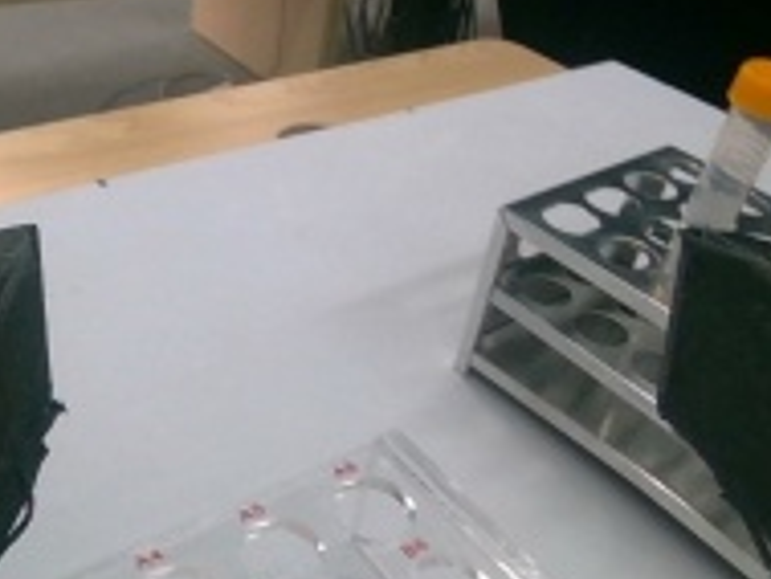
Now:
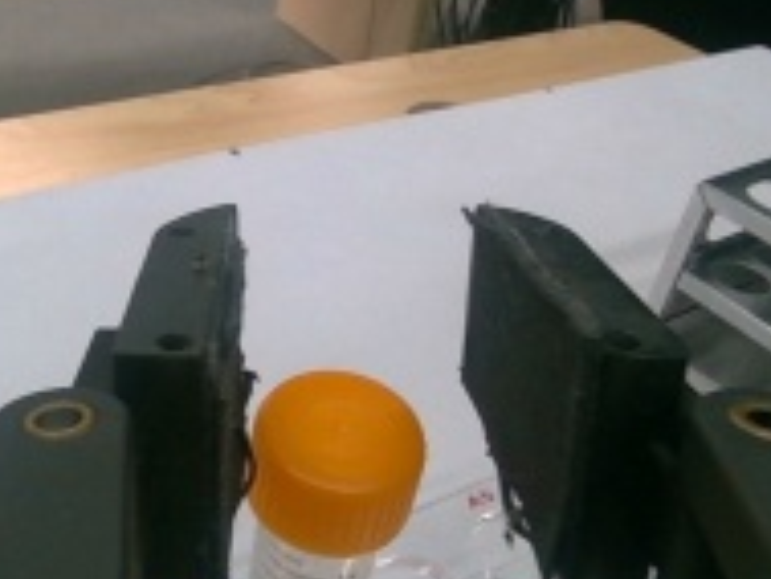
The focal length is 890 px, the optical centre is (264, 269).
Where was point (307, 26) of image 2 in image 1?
[222, 38]
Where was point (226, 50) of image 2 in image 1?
[141, 63]
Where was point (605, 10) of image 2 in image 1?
[502, 17]
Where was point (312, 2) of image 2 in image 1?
[224, 13]
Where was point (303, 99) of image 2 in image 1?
[179, 126]
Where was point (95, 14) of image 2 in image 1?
[9, 29]
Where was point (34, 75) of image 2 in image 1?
out of view
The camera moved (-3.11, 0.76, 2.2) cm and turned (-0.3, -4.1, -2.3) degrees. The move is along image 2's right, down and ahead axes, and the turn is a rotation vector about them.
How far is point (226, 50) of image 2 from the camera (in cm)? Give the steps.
In image 1: (141, 63)
Lens distortion: small
Without the rotation = (141, 63) rotated by (0.3, 4.1, 2.3) degrees = (214, 56)
Shift in x = 214 - 226 = -12 px
Pixels from centre = 214 - 264 = -50 px
Depth = (focal length * move right - pixels from centre * move ahead) / shift = (890 * (-3.11) - (-50) * 2.2) / (-12) = (-2767.9 - (-110)) / (-12) = -2657.9 / (-12) = 221.5 cm
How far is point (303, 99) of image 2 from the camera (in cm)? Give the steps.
In image 1: (179, 126)
Lens distortion: small
Without the rotation = (179, 126) rotated by (0.3, 4.1, 2.3) degrees = (249, 120)
Shift in x = 249 - 303 = -54 px
Pixels from centre = 249 - 264 = -15 px
Depth = (focal length * move right - pixels from centre * move ahead) / shift = (890 * (-3.11) - (-15) * 2.2) / (-54) = (-2767.9 - (-33)) / (-54) = -2734.9 / (-54) = 50.6 cm
